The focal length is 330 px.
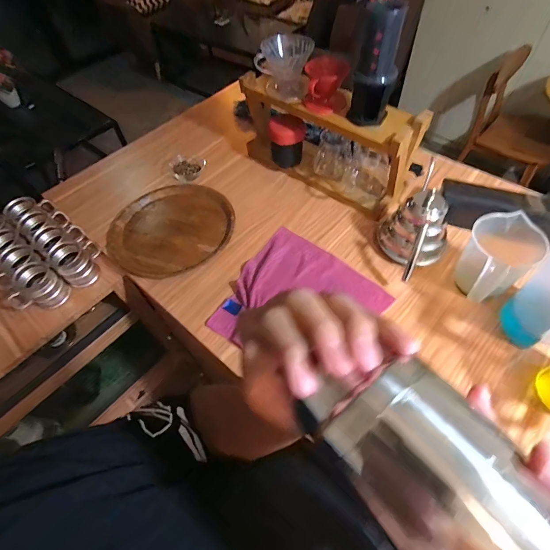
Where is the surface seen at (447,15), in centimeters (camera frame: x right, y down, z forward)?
(98.8, -148.7, 186.5)

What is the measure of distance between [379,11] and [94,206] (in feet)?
2.652

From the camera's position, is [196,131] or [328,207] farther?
[196,131]

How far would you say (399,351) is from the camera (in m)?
0.170

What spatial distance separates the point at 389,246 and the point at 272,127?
40.5 cm

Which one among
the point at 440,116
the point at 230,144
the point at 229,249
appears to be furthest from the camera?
the point at 440,116

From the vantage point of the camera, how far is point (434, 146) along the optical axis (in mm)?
2339

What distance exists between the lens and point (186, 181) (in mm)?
905

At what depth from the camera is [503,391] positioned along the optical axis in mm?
547

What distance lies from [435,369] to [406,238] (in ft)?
0.855

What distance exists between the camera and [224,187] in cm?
89.5

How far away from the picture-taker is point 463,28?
1854 mm

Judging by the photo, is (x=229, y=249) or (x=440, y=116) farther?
(x=440, y=116)

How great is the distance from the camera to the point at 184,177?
0.904 m

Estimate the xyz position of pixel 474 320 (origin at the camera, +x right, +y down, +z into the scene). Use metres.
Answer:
(0.380, 0.086, 0.620)

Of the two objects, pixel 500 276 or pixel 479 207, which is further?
pixel 479 207

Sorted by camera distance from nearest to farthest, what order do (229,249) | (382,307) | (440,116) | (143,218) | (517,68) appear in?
(382,307) < (229,249) < (143,218) < (517,68) < (440,116)

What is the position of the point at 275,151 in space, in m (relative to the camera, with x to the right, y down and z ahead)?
(0.002, -0.322, 0.848)

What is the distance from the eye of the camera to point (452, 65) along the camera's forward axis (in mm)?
1970

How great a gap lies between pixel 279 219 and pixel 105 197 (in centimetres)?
51.6

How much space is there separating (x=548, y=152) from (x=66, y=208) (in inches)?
94.81

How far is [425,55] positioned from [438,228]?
1995mm

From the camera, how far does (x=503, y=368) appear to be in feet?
1.862
